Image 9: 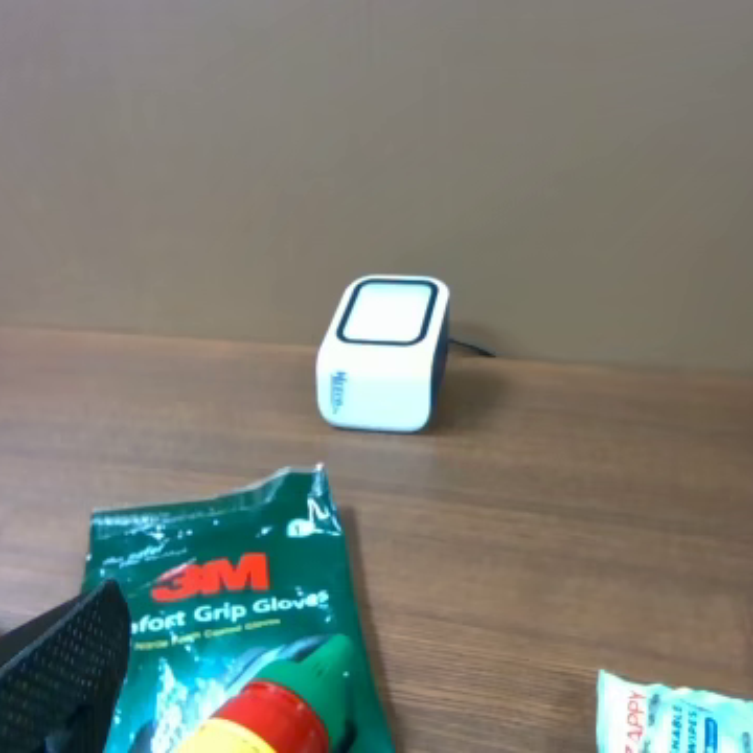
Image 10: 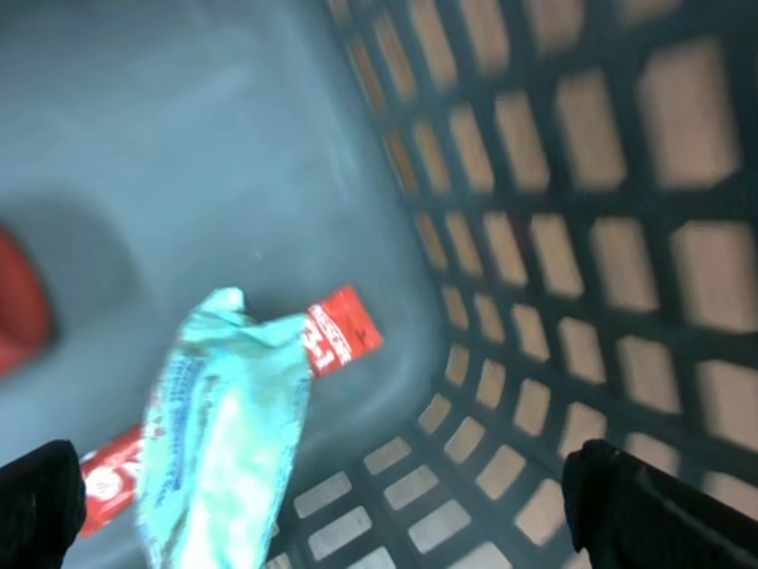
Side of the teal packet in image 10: left.
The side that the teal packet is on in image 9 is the right.
